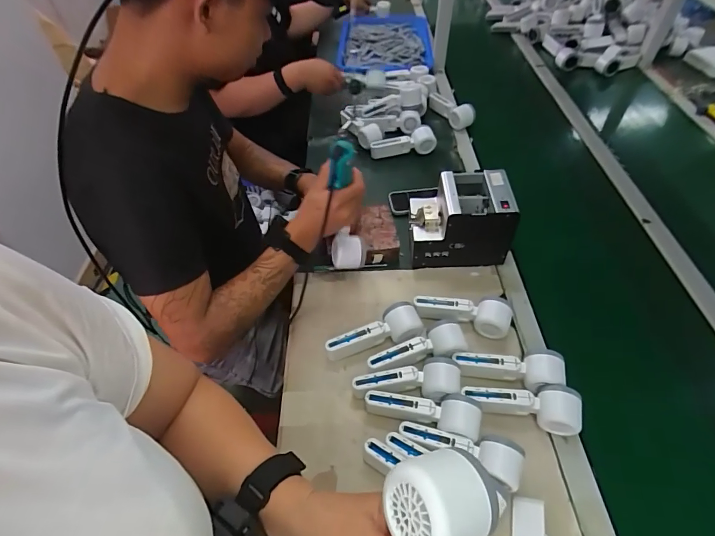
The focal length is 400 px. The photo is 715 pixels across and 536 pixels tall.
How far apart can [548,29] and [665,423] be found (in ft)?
3.892

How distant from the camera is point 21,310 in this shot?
205mm

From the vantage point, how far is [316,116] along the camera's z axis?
1006mm

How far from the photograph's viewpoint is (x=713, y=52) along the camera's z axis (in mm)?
1150

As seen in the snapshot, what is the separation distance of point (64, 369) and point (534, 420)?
0.588 metres

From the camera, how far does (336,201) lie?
59.8 cm

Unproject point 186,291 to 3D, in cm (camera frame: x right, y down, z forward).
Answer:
(-24.9, 3.4, 57.5)

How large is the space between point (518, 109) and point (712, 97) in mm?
505

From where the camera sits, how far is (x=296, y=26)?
1.599 m

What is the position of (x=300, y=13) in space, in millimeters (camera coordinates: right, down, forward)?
(-216, -960, 1497)

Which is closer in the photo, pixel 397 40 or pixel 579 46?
pixel 579 46

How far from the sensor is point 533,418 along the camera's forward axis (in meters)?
0.590

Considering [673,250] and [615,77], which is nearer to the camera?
[673,250]

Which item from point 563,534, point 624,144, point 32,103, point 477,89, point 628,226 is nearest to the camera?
point 563,534

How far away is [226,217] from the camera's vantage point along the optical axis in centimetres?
69.7

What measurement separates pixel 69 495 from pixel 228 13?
508 mm

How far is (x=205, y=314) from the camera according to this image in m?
0.600

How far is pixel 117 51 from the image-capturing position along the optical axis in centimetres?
52.3

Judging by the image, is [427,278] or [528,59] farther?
[528,59]

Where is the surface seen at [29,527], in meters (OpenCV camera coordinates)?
(-0.144, 0.114, 0.175)

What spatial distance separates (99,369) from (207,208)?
406 mm

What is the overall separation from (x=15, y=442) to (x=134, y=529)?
0.242 feet

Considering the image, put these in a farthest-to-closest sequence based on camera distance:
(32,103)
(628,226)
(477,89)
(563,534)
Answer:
(477,89), (32,103), (628,226), (563,534)
